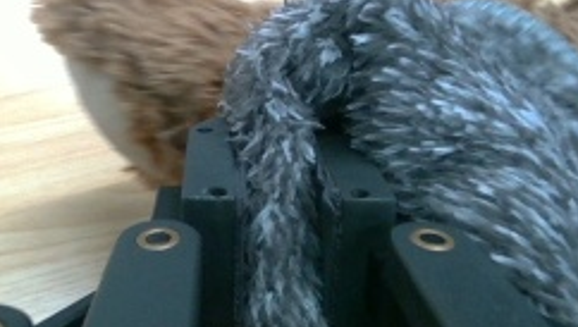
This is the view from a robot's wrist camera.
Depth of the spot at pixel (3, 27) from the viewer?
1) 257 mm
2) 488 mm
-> 1
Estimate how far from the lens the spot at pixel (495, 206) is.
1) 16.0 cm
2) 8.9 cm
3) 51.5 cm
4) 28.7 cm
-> 2
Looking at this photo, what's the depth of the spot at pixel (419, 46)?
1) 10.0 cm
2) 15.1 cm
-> 1
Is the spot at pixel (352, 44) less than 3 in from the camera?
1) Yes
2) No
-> 2
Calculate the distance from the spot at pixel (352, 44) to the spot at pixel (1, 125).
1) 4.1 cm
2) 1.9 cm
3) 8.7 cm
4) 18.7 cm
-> 4
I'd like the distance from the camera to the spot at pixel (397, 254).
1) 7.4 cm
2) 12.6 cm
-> 1
